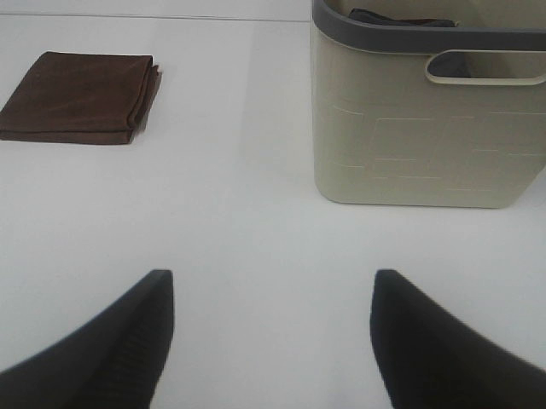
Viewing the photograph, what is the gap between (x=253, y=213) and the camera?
1.450ft

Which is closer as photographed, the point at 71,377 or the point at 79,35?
the point at 71,377

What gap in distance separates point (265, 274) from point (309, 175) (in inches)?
5.18

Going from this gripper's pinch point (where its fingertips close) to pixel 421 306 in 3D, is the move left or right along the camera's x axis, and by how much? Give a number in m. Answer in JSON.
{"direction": "right", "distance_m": 0.033}

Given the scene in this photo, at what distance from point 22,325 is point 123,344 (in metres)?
0.353

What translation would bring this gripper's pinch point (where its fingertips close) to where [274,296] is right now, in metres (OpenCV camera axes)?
(0.001, 0.064, 0.264)

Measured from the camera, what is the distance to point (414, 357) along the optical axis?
0.093 m

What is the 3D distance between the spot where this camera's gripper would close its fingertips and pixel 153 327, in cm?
3.5

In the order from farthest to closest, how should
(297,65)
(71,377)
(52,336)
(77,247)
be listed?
(297,65)
(77,247)
(52,336)
(71,377)

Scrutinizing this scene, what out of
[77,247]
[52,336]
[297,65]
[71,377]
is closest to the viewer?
[71,377]

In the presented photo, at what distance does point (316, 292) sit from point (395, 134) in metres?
0.156

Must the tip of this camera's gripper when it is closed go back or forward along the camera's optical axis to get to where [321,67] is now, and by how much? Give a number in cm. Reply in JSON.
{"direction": "forward", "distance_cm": 21.5}

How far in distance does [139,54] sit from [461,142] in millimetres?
463

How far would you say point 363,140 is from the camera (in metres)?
0.363

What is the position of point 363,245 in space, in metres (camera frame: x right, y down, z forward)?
(0.088, 0.055, 0.416)

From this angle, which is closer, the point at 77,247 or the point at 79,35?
the point at 77,247

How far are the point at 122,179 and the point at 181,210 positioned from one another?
8.2 cm

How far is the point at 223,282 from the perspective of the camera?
393mm

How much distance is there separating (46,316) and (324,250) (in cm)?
25.5

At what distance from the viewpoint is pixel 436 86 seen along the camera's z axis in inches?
12.33

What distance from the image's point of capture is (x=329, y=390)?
335 millimetres

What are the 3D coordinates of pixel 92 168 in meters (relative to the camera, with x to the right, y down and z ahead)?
(-0.203, -0.024, 0.482)

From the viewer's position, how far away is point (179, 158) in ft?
1.613

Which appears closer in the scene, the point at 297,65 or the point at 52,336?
the point at 52,336

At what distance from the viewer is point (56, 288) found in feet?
1.279

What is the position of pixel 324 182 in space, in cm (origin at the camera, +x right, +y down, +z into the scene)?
(5.2, -0.7, 43.2)

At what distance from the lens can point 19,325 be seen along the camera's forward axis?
36.8 cm
